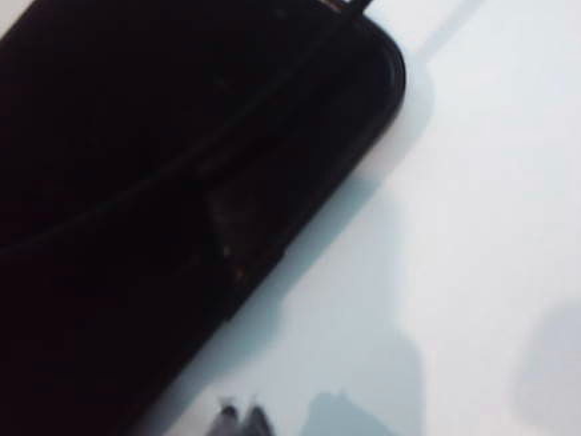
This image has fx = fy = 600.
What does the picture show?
A blurry close-up of a dark, flat object with a rounded corner and a thin cord across it, lying on a pale surface with soft shadows.
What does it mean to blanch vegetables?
Boil briefly, then cool in ice water.
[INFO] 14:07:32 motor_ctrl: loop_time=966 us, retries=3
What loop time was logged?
966 us
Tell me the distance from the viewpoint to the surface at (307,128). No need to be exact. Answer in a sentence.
That's 130 mm.
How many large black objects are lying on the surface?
There is one large black object.
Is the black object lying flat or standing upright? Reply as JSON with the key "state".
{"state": "lying flat"}
